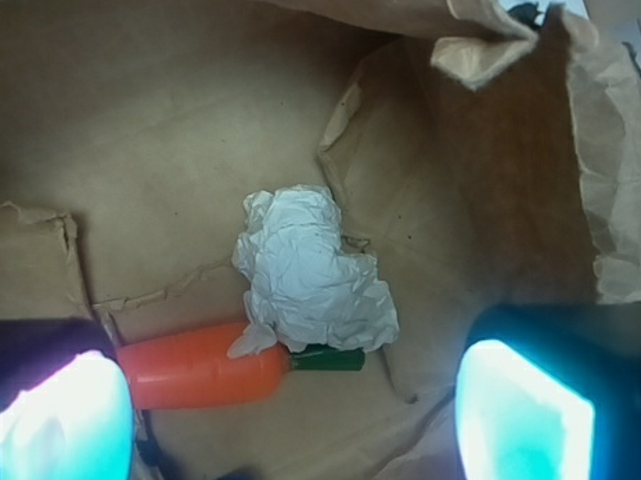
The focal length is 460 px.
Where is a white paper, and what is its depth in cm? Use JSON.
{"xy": [316, 293], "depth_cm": 13.7}
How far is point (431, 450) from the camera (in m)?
0.184
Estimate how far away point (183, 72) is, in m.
0.169
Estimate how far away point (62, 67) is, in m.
0.151
